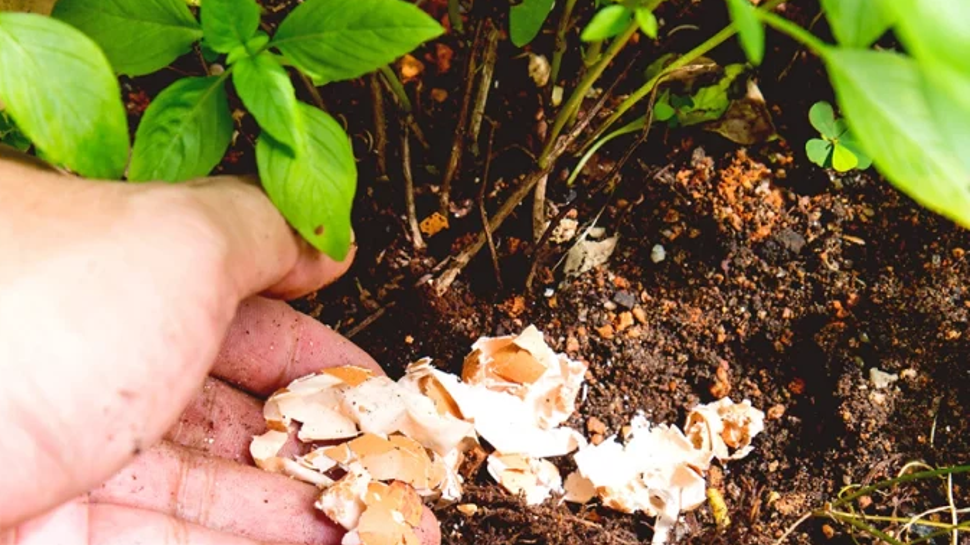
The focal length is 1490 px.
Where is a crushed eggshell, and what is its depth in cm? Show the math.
Location: (472, 426)
Endpoints: (251, 443), (748, 447)
Span in the image = √((748 − 251)² + (447 − 443)²) = 497 px
Physical span ≈ 12.2 cm
Distance from the camera = focal length × physical span ÷ span in the image = 1490 × 12.2 ÷ 497 = 36.6 cm
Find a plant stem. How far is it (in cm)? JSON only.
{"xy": [568, 114], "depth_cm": 33.5}
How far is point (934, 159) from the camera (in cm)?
23.7
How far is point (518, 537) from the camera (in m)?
0.36
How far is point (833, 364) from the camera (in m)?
0.37
